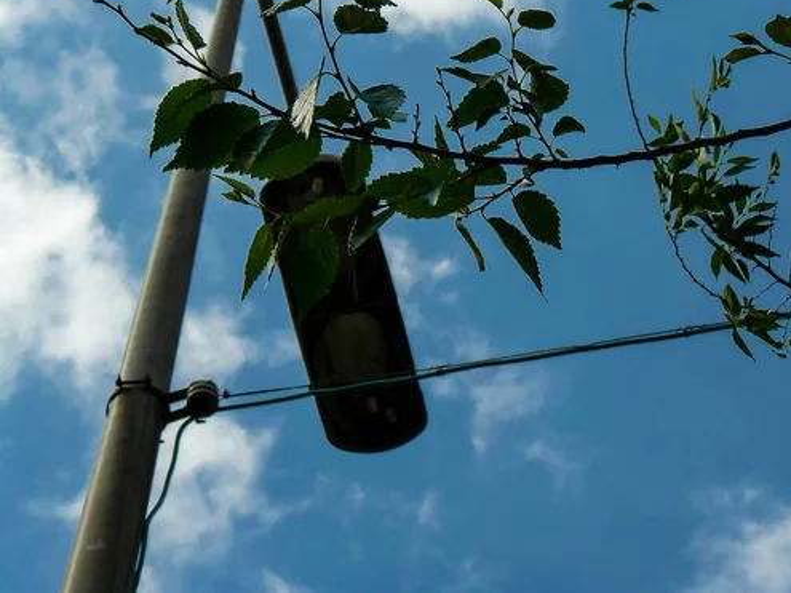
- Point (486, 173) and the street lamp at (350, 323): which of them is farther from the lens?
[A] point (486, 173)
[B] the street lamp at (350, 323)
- B
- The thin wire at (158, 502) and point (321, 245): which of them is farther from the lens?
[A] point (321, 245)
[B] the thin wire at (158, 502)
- B
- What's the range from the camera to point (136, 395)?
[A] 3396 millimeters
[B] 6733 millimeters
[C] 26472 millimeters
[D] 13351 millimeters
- A
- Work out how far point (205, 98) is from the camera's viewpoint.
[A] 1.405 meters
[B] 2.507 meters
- B
